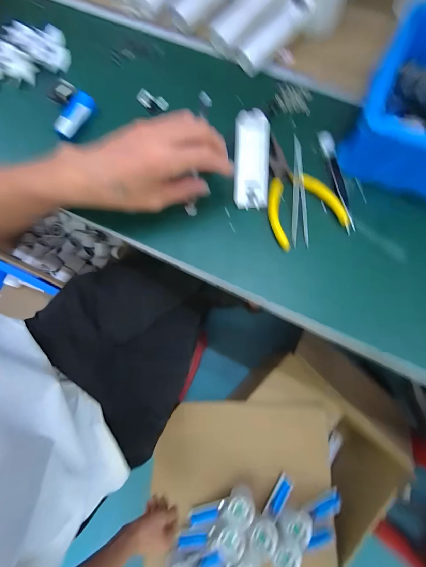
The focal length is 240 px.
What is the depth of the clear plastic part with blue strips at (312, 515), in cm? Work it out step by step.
Opposite edges: (276, 526), (340, 498)
True size across the view ≈ 16.6 cm
Apparent size = √((340 - 276)² + (526 - 498)²) = 70 px
Distance from the camera = focal length · true size / apparent size = 240 · 16.6 / 70 = 56.9 cm
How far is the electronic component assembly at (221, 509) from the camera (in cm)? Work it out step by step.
Opposite edges: (189, 512), (255, 511)
True size across the view ≈ 15.9 cm
Apparent size = √((255 - 189)² + (512 - 511)²) = 66 px
Distance from the camera = focal length · true size / apparent size = 240 · 15.9 / 66 = 57.8 cm
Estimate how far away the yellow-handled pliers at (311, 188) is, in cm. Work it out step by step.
Opposite edges: (271, 134), (348, 229)
True size across the view ≈ 14.5 cm
Apparent size = √((348 - 271)² + (229 - 134)²) = 122 px
Distance from the camera = focal length · true size / apparent size = 240 · 14.5 / 122 = 28.5 cm
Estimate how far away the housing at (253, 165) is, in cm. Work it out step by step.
Opposite edges: (253, 108), (249, 208)
True size across the view ≈ 11.9 cm
Apparent size = √((253 - 249)² + (208 - 108)²) = 100 px
Distance from the camera = focal length · true size / apparent size = 240 · 11.9 / 100 = 28.6 cm
